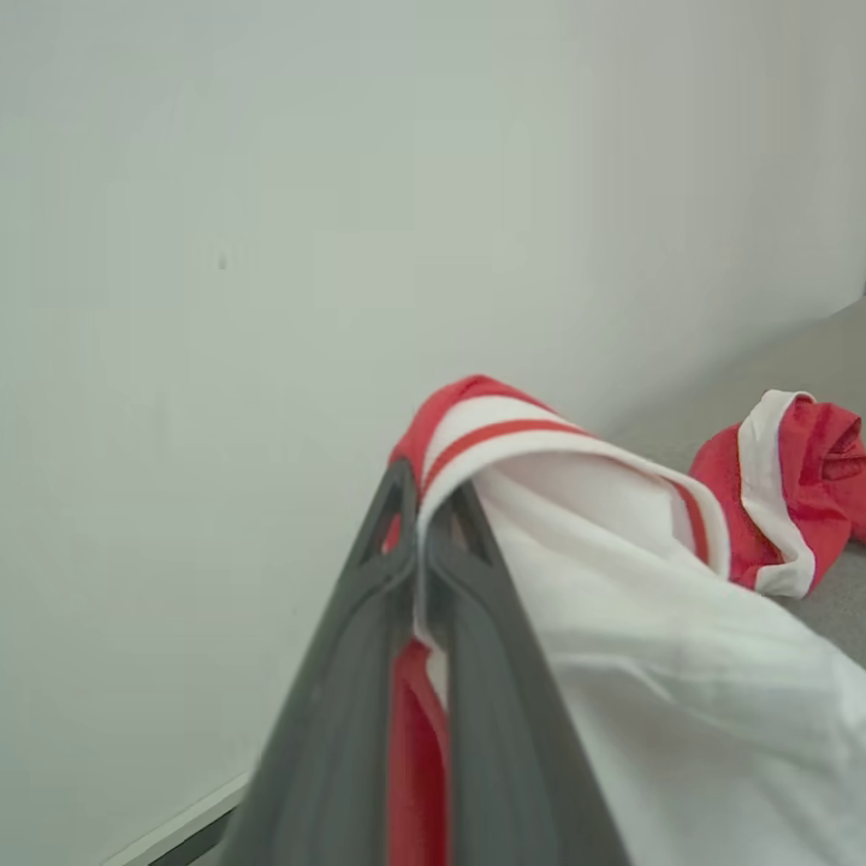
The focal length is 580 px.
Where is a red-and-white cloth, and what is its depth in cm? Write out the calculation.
Pixel: (813, 494)
Edge pixels: (788, 393), (841, 551)
Size in the image = √((841 − 788)² + (551 − 393)²) = 167 px
Real size ≈ 11.3 cm
Distance from the camera = focal length × real size / size in the image = 580 × 11.3 / 167 = 39.2 cm
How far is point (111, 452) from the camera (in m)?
0.455
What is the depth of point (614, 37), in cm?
65.7
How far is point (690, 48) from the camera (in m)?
0.727
